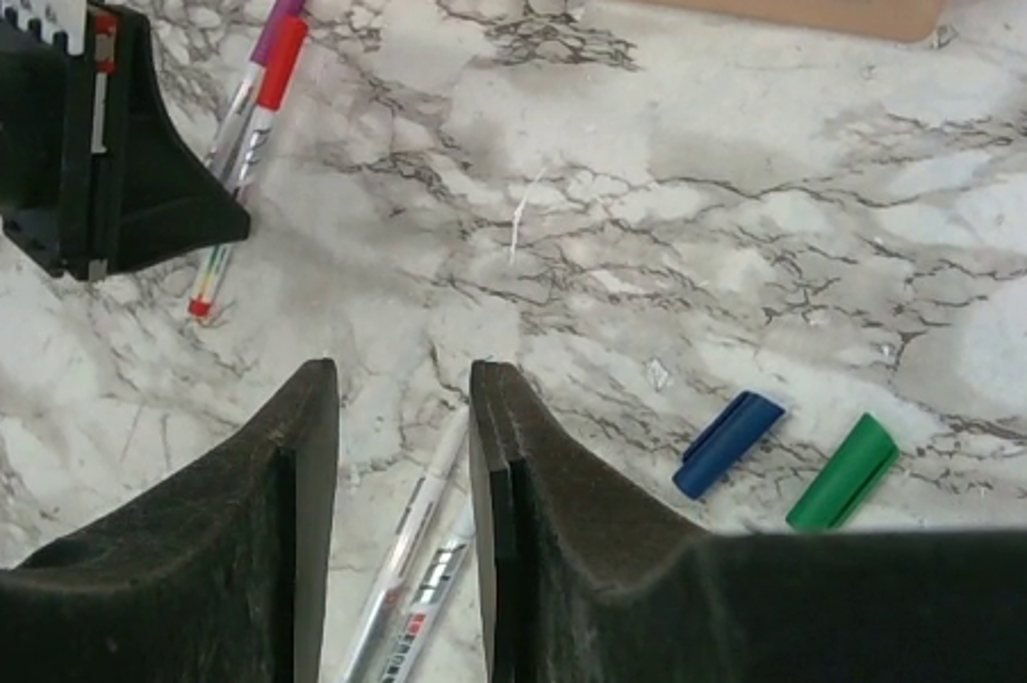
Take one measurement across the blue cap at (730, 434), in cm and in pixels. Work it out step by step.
Physical size ≈ 4.0 cm
Endpoints: (678, 487), (767, 398)
Apparent size = √((767 − 678)² + (487 − 398)²) = 126 px
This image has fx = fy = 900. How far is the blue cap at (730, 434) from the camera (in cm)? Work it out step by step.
Depth = focal length × physical size / apparent size = 900 × 4.0 / 126 = 28.6 cm
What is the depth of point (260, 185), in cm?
41.9
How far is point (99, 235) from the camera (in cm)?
32.5
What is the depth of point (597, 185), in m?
0.337
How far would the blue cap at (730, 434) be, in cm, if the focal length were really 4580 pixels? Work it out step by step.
Depth = focal length × physical size / apparent size = 4580 × 4.0 / 126 = 145.4 cm
